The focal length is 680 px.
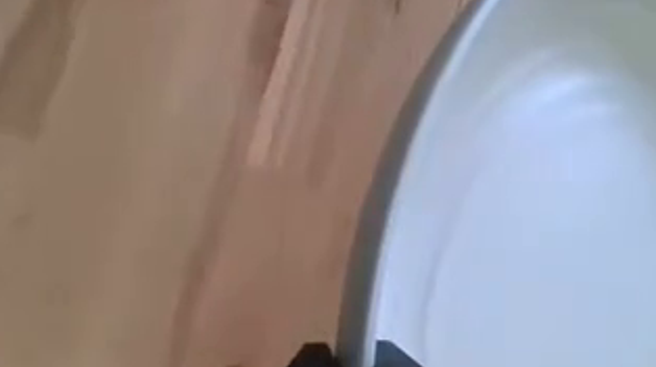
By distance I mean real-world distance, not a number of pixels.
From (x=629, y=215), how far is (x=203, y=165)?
0.20 meters

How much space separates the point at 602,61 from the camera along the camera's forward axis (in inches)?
6.24

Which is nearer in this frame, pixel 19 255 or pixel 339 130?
pixel 19 255

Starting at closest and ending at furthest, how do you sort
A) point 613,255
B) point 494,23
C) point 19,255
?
point 494,23 → point 613,255 → point 19,255

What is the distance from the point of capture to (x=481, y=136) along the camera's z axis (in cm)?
14.1

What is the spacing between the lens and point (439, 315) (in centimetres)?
13.6

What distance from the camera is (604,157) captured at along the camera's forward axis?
16.3 cm

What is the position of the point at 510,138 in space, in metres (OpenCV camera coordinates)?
(0.038, -0.009, 0.146)

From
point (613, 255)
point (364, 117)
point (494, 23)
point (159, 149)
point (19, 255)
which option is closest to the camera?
point (494, 23)

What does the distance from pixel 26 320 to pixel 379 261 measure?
0.24 m

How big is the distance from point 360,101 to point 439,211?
0.21 meters

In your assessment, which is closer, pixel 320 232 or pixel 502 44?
pixel 502 44

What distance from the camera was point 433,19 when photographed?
14.21 inches

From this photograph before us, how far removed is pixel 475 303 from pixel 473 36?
0.175 feet

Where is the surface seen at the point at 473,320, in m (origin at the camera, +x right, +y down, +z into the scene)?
(0.030, 0.028, 0.141)

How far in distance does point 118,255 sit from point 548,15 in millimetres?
222

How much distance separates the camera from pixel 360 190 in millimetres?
333

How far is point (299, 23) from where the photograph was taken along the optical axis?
0.35m

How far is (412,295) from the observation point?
131 mm

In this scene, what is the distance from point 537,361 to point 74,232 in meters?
0.22

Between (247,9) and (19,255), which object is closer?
(19,255)

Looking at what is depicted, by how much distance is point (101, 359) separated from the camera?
0.955 feet

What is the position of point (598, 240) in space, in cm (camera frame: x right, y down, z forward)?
(6.3, 1.4, 16.1)
